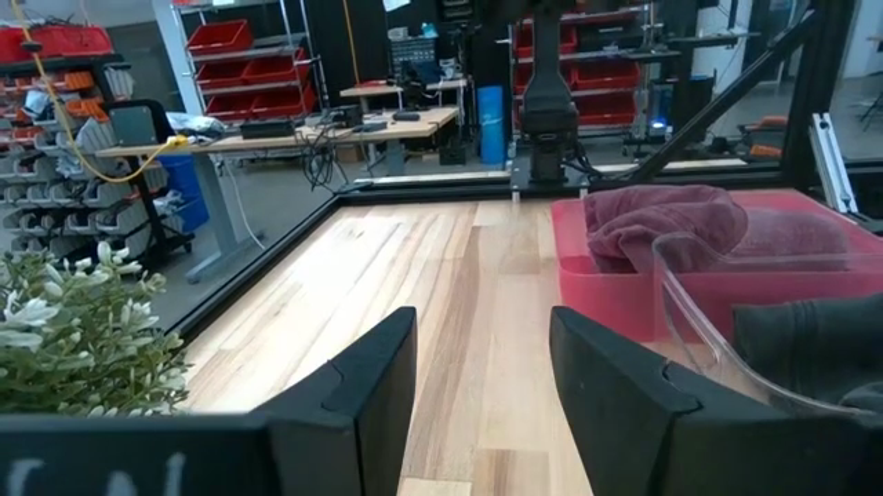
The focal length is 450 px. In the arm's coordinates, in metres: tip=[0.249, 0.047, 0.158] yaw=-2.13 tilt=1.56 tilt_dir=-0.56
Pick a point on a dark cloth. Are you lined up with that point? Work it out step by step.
Dark cloth: at (807, 342)
Going straight down, the gripper lands: below the picture
Offset right in the picture ≈ 0.209 m
Offset up in the picture ≈ 0.145 m
Picture right, in the arm's axes = (cos(yaw), sin(yaw)) = (cos(-2.13), sin(-2.13)) = (-0.531, -0.848)
Picture up, in the arm's axes = (-sin(yaw), cos(yaw)) = (0.848, -0.531)
Move = offset right * picture right + offset up * picture up = 0.209 * (-0.531, -0.848) + 0.145 * (0.848, -0.531) = (0.012, -0.254) m
New position = tip + move = (0.249, 0.047) + (0.012, -0.254) = (0.261, -0.207) m
Distance to move = sqrt(0.012^2 + (-0.254)^2) = 0.254 m
Lined up (within 0.02 m)? 0.254 >= 0.02, so no
